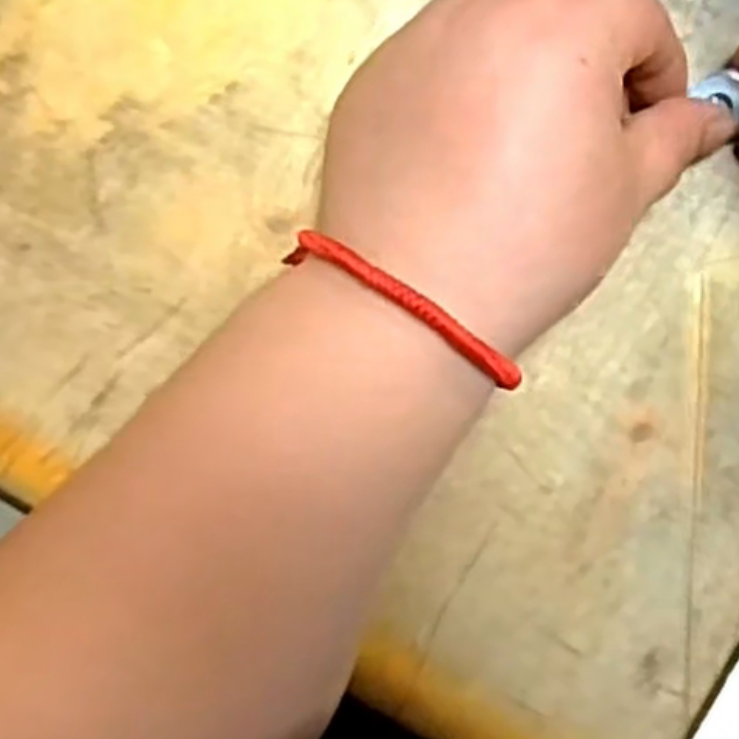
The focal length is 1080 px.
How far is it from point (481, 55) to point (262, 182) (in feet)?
0.313

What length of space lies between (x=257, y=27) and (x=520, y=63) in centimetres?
10.6

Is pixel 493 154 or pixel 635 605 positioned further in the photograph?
pixel 635 605

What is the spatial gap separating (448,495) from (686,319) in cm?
8.7

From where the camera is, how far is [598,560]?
31.9 cm

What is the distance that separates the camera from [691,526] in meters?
0.317

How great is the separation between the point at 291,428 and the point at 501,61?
96 millimetres

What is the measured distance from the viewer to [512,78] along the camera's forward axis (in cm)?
24.0

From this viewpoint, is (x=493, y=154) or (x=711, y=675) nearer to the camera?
(x=493, y=154)

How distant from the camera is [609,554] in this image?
0.319 m

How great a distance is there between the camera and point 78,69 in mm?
317

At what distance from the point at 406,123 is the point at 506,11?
3.5cm

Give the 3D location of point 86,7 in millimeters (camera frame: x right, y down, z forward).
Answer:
(-84, -108, 317)

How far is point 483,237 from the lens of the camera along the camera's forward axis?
9.50 inches

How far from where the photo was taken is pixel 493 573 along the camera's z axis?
0.320 m

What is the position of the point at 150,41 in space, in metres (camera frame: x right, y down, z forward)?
(-0.065, -0.098, 0.318)

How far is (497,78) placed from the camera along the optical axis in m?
0.241

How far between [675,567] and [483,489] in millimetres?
61

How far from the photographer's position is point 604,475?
1.041 feet

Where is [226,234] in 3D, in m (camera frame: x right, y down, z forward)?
(-0.042, -0.040, 0.318)

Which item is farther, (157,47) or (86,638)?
(157,47)
